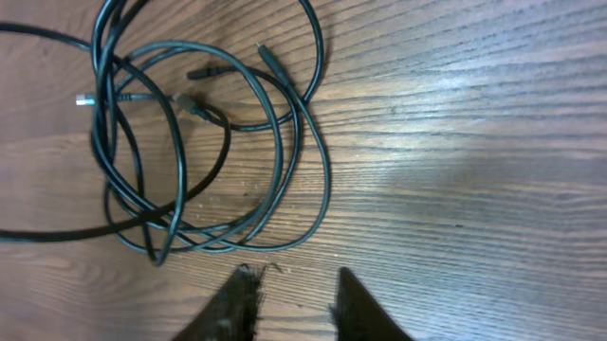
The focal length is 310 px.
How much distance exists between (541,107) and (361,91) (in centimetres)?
9.4

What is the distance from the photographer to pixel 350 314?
74mm

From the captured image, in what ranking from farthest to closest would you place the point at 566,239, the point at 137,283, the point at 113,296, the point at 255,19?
the point at 113,296, the point at 137,283, the point at 255,19, the point at 566,239

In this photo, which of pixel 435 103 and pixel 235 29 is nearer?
pixel 435 103

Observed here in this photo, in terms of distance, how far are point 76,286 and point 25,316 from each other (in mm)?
186

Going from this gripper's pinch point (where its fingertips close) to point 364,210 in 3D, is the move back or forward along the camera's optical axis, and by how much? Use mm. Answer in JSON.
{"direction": "forward", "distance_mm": 110}

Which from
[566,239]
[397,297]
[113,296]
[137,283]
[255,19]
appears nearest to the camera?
[566,239]

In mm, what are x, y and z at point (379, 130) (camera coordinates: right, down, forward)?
(49, -24, 193)

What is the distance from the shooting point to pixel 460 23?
6.55 inches

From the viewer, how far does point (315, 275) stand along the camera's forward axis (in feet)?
0.749

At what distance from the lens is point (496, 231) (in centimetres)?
17.0

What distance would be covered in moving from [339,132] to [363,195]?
4.5 centimetres

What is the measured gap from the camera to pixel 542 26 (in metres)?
0.151

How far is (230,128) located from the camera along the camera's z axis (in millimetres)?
245

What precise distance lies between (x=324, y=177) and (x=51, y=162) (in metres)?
0.377

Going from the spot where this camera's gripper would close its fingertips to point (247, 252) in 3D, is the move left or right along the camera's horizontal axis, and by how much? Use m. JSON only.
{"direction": "left", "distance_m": 0.045}

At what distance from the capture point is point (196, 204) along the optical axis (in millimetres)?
276

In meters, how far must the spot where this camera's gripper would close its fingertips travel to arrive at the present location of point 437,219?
0.121

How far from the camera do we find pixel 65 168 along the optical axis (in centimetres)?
37.3

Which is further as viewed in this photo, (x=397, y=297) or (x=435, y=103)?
(x=397, y=297)

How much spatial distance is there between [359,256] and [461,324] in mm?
71

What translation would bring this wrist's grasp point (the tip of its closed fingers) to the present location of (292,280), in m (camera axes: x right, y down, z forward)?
(-0.006, 0.052, 0.143)

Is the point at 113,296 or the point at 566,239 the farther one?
the point at 113,296

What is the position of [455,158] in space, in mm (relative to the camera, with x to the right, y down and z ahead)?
(88, -6, 176)

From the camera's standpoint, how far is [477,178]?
171 mm

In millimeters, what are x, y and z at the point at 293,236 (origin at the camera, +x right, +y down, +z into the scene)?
(-6, 51, 232)

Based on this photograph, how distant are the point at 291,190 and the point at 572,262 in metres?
0.166
